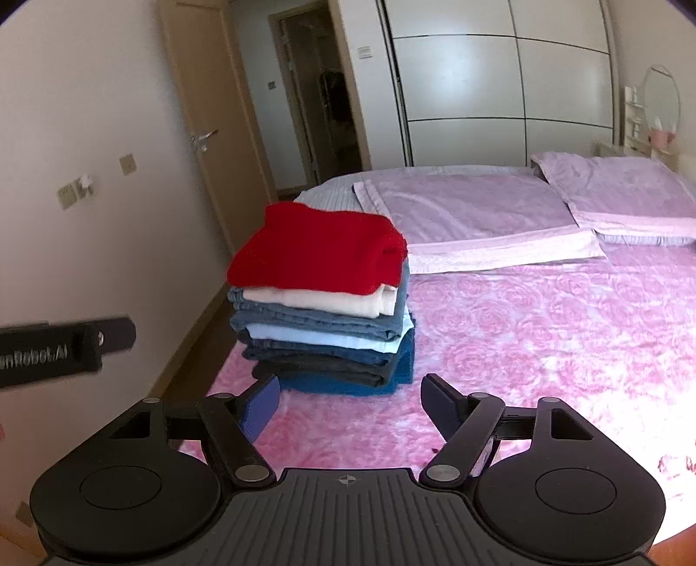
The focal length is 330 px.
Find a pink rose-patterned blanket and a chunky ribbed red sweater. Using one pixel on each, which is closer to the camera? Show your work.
Pink rose-patterned blanket: pixel (598, 335), depth ≈ 58.0 cm
Chunky ribbed red sweater: pixel (303, 246), depth ≈ 47.0 cm
Compare the depths: 47.0 < 58.0
Closer: chunky ribbed red sweater
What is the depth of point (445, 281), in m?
0.831
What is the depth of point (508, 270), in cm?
81.5
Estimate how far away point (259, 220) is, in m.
2.151
